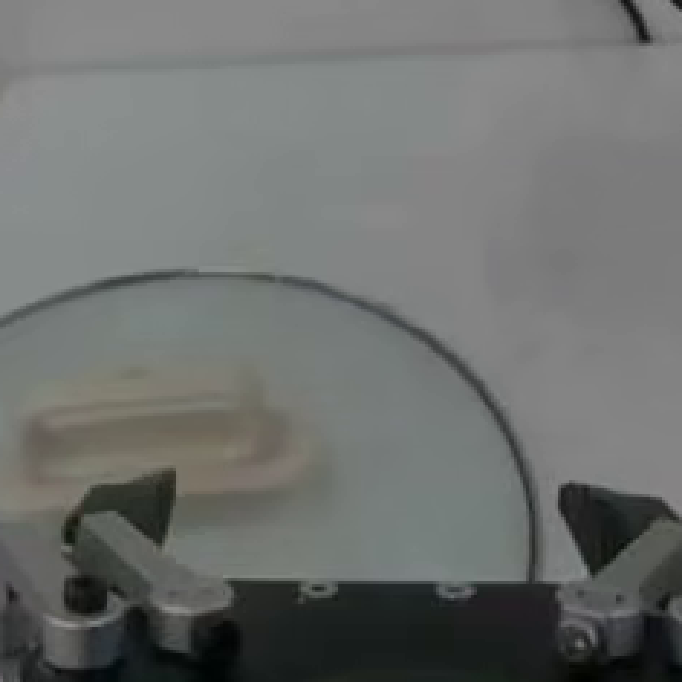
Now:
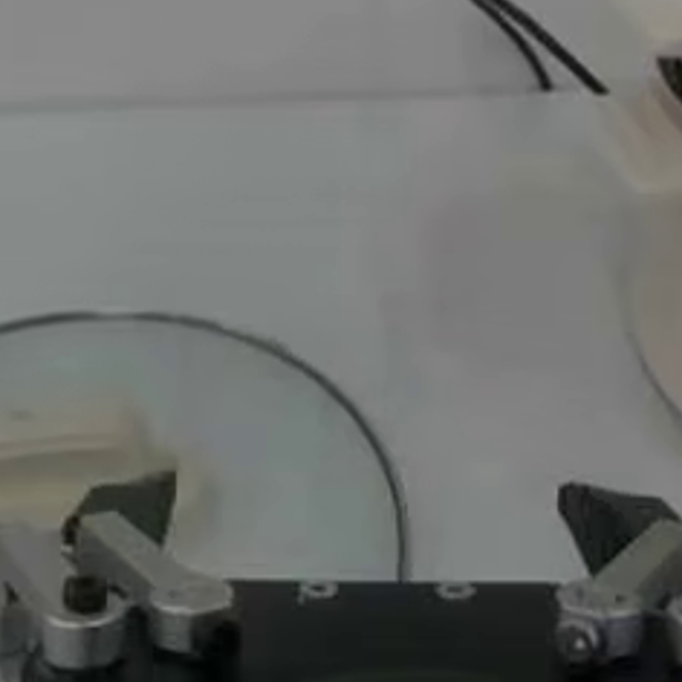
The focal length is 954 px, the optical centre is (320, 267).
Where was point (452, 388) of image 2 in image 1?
[571, 351]
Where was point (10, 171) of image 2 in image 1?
[93, 131]
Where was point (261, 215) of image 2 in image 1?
[355, 173]
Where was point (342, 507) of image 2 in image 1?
[463, 475]
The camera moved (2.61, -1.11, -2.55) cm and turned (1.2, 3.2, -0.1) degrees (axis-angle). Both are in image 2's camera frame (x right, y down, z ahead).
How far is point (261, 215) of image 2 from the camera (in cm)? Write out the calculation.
In image 1: (355, 173)
Lens distortion: small
Without the rotation = (355, 173) rotated by (-1.2, -3.2, 0.1) degrees = (302, 193)
Disparity in x = 302 - 261 = 41 px
Pixels from centre = 302 - 320 = -18 px
Depth = (focal length * move right - pixels from centre * move ahead) / disparity = (954 * 2.61 - (-18) * (-2.55)) / 41 = (2489.94 - 45.9) / 41 = 2444.04 / 41 = 59.6 cm
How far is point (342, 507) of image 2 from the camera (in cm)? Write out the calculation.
In image 1: (463, 475)
Lens distortion: small
Without the rotation = (463, 475) rotated by (-1.2, -3.2, 0.1) degrees = (409, 495)
Disparity in x = 409 - 342 = 67 px
Pixels from centre = 409 - 320 = 89 px
Depth = (focal length * move right - pixels from centre * move ahead) / disparity = (954 * 2.61 - 89 * (-2.55)) / 67 = (2489.94 - (-226.95)) / 67 = 2716.89 / 67 = 40.6 cm
